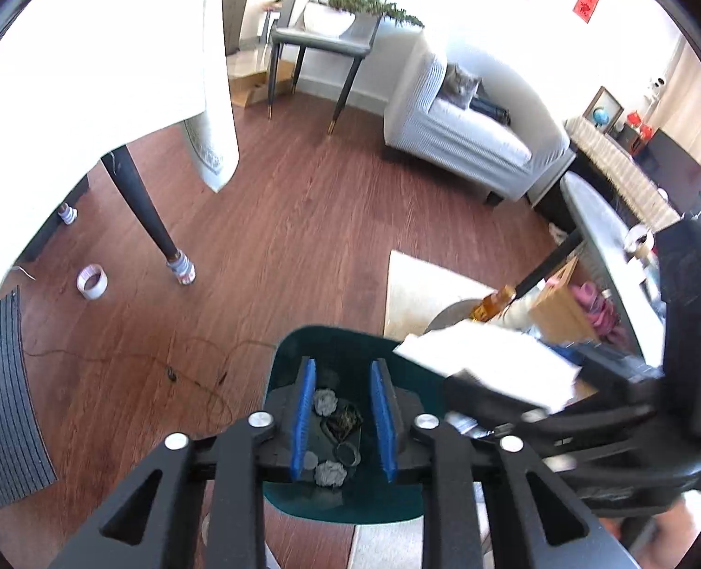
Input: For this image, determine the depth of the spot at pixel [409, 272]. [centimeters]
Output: 81.7 centimeters
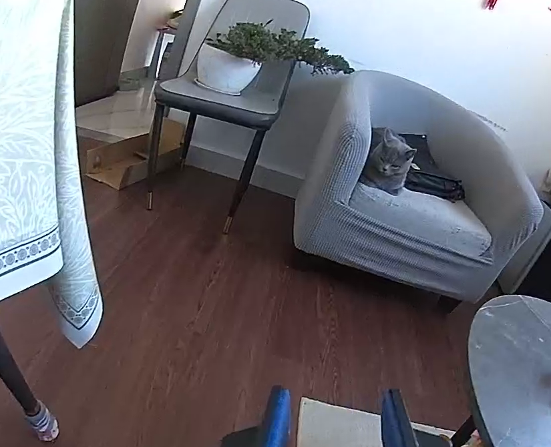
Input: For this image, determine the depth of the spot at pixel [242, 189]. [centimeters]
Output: 136.1 centimeters
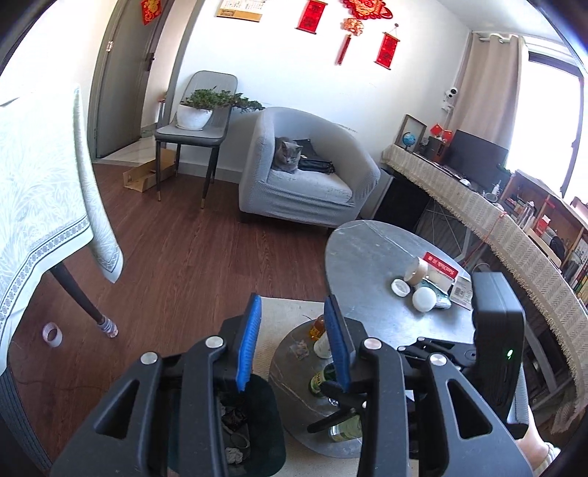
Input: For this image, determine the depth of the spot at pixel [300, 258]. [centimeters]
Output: 118.8 centimeters
